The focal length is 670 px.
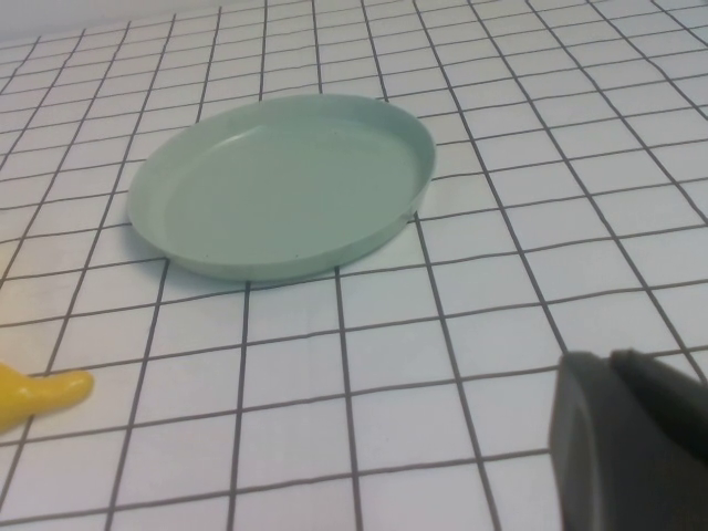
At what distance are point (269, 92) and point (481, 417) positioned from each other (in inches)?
13.68

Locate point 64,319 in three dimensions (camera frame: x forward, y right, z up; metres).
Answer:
(0.367, -0.156, -0.021)

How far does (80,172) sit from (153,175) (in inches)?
3.09

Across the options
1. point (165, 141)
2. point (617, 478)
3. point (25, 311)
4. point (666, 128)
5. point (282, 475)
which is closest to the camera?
point (617, 478)

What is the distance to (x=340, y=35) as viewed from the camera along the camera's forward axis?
60.4 cm

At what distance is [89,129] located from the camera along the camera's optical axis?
52.6cm

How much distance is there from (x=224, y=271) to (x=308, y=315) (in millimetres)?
52

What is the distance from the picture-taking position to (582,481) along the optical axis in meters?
0.104

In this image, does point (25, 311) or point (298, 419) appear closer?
point (298, 419)

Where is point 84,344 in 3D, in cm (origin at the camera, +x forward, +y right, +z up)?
(35.0, -13.8, -3.4)

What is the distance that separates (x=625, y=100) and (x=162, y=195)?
0.320 metres

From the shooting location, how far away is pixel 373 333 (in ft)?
1.091

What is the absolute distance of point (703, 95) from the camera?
459mm

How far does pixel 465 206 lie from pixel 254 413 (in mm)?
179

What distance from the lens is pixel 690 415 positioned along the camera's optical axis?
93 mm

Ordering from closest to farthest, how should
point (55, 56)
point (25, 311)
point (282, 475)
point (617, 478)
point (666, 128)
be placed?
point (617, 478) → point (282, 475) → point (25, 311) → point (666, 128) → point (55, 56)

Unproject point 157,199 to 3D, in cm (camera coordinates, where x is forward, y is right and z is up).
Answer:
(43.0, -12.4, 5.1)

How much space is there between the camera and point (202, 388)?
0.319 m

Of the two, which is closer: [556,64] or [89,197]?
[89,197]

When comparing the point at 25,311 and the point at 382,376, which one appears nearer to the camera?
the point at 382,376

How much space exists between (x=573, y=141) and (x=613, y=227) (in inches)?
3.53

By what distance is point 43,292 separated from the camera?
0.386m

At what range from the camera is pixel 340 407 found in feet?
0.990
